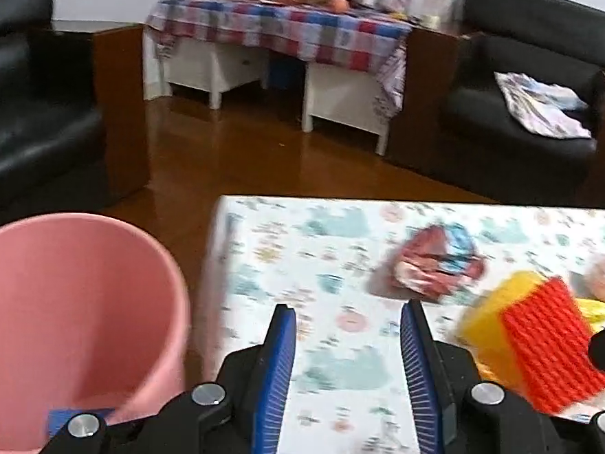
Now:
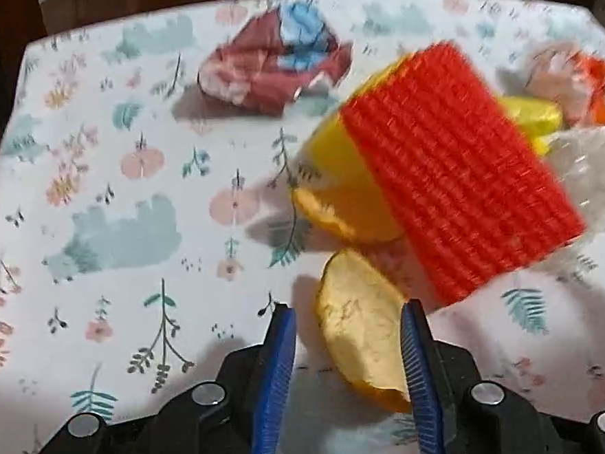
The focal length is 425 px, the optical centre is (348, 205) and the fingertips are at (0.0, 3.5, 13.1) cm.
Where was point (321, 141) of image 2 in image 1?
[473, 325]
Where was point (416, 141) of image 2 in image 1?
[538, 333]
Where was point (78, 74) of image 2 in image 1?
[280, 239]
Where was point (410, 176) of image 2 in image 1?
[533, 351]
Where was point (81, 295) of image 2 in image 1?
[325, 403]
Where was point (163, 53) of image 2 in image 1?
[347, 237]
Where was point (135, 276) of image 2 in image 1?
[360, 395]
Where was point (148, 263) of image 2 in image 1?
[368, 388]
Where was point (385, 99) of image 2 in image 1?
[523, 310]
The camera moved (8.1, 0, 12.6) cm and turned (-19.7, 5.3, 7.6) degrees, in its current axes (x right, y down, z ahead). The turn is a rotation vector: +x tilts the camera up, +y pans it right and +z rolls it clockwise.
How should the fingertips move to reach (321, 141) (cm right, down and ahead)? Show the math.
In image 1: (473, 325)
Lens distortion: too large to triangulate
Depth by eye ≈ 19.6 cm
Right of the camera = (x − centre x) × depth / focal length = (321 − 348) × 19.6 / 425 = -1.2 cm
Down from the camera = (y − centre y) × depth / focal length = (141 − 205) × 19.6 / 425 = -3.0 cm
Offset = (right, down, depth) − fingertips = (-1.2, -3.0, 19.6) − (0.0, 3.5, 13.1) = (-1.2, -6.5, 6.5) cm
Between the fingers? no
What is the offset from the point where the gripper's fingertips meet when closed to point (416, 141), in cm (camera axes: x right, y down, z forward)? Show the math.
In image 1: (538, 333)
Lens distortion: too large to triangulate
Depth by eye ≈ 14.9 cm
Right of the camera = (x − centre x) × depth / focal length = (416 − 348) × 14.9 / 425 = 2.4 cm
Down from the camera = (y − centre y) × depth / focal length = (141 − 205) × 14.9 / 425 = -2.2 cm
Offset = (right, down, depth) − fingertips = (2.4, -2.2, 14.9) − (0.0, 3.5, 13.1) = (2.4, -5.7, 1.8) cm
Between the fingers? no
